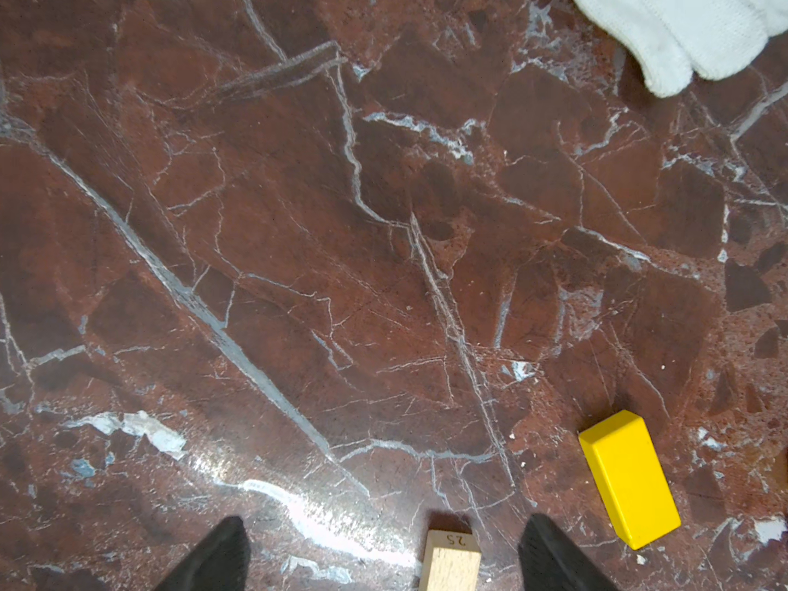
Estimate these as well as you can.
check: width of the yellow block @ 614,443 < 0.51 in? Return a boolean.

False

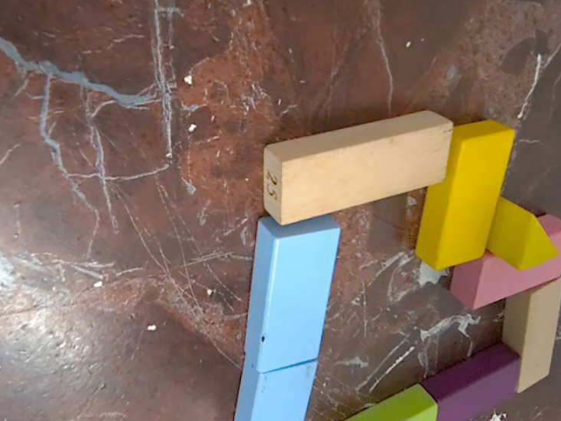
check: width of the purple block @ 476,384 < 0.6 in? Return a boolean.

False

